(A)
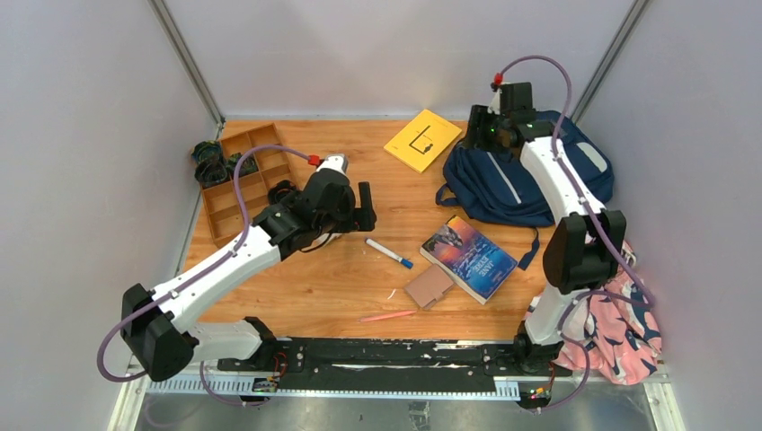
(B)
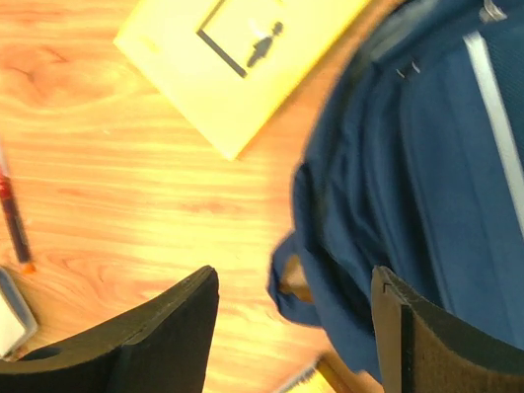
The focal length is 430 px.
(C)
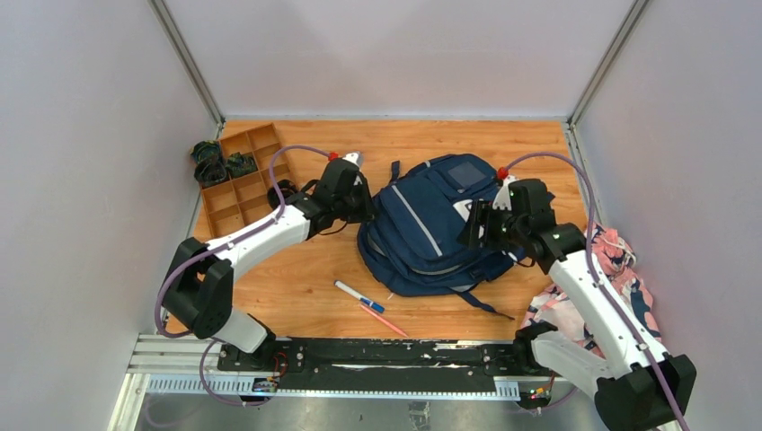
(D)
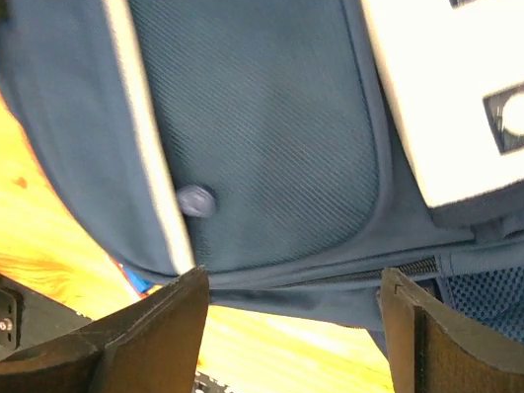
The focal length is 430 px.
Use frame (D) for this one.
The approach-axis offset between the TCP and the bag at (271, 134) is 6.2 cm.
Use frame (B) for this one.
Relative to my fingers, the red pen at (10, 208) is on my left.
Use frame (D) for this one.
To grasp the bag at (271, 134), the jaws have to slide left.
